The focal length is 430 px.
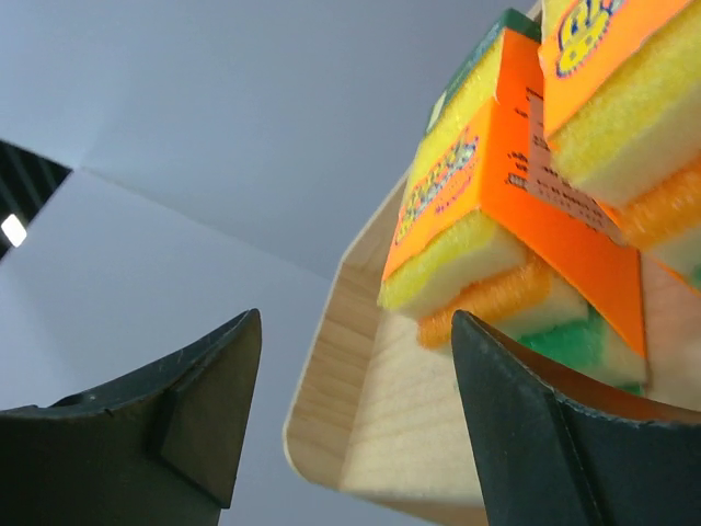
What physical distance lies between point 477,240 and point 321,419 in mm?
248

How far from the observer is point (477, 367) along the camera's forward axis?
0.12m

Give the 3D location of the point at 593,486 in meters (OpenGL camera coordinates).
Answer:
(0.034, -0.031, -0.062)

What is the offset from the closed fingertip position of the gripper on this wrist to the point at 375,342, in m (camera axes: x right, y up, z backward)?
(0.015, -0.046, -0.233)

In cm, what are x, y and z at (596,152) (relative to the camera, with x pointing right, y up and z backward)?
(5.3, 2.6, -9.6)

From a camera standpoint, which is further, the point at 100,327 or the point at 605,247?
the point at 100,327

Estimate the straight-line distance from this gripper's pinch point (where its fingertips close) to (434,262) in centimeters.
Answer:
3.5

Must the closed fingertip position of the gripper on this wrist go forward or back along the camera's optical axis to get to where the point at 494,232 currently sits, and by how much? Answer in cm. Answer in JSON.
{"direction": "back", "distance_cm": 1.8}

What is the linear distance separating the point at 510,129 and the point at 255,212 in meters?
0.62

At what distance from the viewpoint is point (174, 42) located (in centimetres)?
50.3

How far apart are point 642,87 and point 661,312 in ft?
0.27

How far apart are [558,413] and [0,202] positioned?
10.452 ft

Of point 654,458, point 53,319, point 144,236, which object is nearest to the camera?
point 654,458

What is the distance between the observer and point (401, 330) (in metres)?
0.34

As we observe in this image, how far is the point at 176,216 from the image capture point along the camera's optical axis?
762 mm

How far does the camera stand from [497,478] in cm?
10.1

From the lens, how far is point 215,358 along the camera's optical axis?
102 mm

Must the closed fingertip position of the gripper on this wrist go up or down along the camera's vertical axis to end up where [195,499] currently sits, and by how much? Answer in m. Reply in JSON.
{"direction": "down", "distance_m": 0.031}

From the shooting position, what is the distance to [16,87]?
60.6 centimetres

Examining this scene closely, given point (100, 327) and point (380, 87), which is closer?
point (380, 87)

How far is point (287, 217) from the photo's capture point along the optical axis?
716 mm

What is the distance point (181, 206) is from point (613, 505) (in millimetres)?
787

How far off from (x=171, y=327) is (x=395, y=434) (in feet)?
1.74

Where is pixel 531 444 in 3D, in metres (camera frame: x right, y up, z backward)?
(0.033, -0.033, -0.081)

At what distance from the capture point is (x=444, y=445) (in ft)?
0.71

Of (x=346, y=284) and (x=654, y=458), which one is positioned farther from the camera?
(x=346, y=284)

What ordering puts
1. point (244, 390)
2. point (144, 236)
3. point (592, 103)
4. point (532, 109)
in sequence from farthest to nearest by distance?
point (144, 236) → point (532, 109) → point (244, 390) → point (592, 103)
